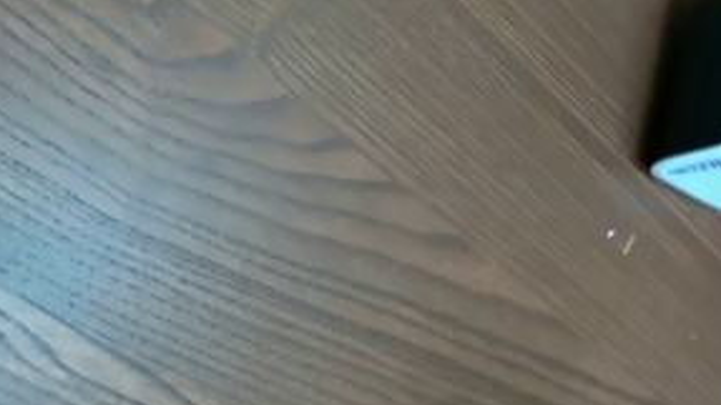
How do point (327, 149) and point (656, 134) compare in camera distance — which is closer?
point (327, 149)

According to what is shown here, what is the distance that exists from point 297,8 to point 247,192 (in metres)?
0.077

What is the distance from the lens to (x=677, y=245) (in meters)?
0.493

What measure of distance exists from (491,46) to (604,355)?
17.3 centimetres

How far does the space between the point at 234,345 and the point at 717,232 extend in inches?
12.88

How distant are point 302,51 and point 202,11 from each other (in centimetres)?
4.7

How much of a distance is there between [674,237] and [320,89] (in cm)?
25.1

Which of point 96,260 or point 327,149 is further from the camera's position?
point 327,149

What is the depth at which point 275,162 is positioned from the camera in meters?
0.322

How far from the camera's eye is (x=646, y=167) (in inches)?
18.72

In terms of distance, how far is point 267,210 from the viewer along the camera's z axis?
0.319 m

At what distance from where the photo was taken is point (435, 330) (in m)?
0.376

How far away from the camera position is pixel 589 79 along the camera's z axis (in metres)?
0.445

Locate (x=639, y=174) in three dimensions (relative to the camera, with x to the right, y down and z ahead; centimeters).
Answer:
(14.4, -1.4, 47.2)

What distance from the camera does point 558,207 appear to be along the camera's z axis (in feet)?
1.412

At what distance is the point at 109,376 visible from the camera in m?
0.275

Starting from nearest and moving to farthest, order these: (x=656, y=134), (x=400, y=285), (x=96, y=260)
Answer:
(x=96, y=260) → (x=400, y=285) → (x=656, y=134)

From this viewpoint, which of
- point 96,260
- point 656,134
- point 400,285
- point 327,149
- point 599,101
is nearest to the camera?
point 96,260

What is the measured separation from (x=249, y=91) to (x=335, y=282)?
0.086 meters

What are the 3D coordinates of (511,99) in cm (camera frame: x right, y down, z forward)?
(6.8, -4.8, 40.8)

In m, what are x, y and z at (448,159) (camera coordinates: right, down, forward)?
(0.037, -0.019, 0.383)

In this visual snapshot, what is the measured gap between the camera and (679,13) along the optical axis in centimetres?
49.5
